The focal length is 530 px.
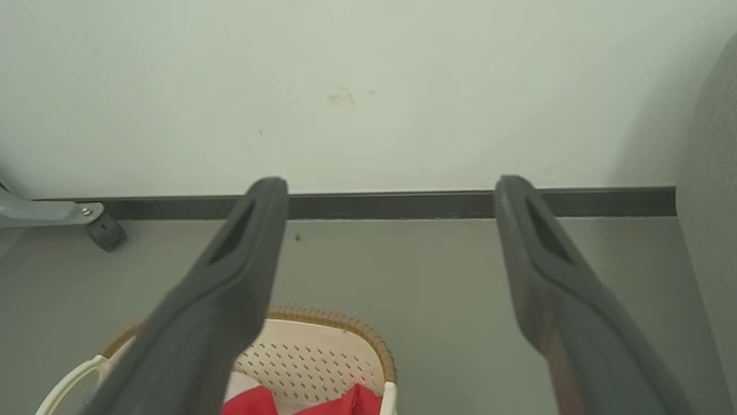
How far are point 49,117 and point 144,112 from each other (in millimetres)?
166

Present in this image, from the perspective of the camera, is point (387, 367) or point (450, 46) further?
point (450, 46)

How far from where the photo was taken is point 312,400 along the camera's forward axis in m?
0.565

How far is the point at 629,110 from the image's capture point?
1.750ft

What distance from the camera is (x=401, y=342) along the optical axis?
60.3 cm

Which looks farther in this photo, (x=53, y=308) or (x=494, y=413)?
(x=53, y=308)

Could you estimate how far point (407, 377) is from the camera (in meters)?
0.573

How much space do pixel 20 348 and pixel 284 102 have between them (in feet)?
1.674

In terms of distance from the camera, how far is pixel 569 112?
554mm

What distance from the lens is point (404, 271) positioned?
2.201 feet

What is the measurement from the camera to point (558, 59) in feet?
1.685

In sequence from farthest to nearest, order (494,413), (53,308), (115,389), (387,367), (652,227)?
(53,308) → (652,227) → (494,413) → (387,367) → (115,389)

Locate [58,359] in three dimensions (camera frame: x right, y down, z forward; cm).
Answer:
(-41.0, 20.2, 72.9)

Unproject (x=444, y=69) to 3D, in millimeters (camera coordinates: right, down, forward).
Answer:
(84, -151, 555)

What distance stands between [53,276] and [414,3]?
704 mm

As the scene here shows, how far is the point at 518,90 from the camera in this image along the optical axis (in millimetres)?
551

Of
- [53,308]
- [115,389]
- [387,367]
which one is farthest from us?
[53,308]

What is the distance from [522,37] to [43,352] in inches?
29.10

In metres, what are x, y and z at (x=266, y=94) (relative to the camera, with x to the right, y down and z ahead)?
(-0.122, -0.139, 0.641)

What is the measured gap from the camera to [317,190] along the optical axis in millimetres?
742

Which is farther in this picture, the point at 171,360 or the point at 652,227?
the point at 652,227

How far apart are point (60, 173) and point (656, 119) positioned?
2.827 feet

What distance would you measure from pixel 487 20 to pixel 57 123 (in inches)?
24.75
